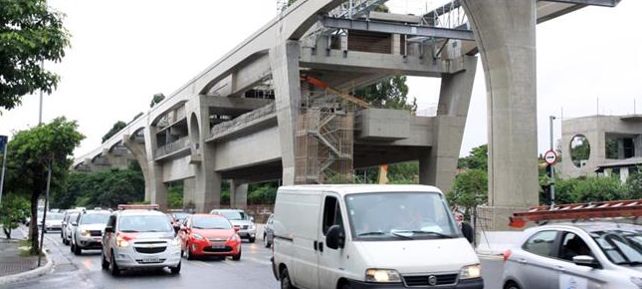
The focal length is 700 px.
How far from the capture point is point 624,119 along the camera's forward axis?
254 feet

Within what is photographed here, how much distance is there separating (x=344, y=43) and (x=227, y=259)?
24.6 m

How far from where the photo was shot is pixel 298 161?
45.0m

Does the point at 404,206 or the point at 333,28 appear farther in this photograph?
the point at 333,28

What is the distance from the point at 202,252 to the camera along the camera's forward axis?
23.3m

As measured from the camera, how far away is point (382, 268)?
29.6 feet

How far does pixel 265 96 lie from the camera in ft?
214

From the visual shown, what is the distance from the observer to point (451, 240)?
974 cm

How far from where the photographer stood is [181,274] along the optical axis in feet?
60.4

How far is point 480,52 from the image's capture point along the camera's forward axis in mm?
30740

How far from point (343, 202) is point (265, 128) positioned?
144 ft

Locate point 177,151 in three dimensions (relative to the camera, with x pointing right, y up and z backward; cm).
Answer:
(-1542, -80, -7558)

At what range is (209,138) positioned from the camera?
64264 mm

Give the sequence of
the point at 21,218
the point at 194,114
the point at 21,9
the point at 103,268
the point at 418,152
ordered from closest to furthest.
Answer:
the point at 21,9, the point at 103,268, the point at 21,218, the point at 418,152, the point at 194,114

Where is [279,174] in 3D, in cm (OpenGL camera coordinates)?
(-474, -344, -7963)

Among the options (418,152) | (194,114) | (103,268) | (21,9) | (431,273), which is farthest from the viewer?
(194,114)

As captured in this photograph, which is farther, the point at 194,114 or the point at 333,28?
the point at 194,114

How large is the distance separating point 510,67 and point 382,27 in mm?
14186

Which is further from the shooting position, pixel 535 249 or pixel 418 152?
pixel 418 152

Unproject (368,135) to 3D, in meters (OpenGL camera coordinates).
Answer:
(3.01, 0.60, -44.25)

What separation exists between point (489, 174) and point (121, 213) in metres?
17.7

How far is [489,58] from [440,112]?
18586 millimetres

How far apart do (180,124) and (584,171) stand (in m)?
45.6
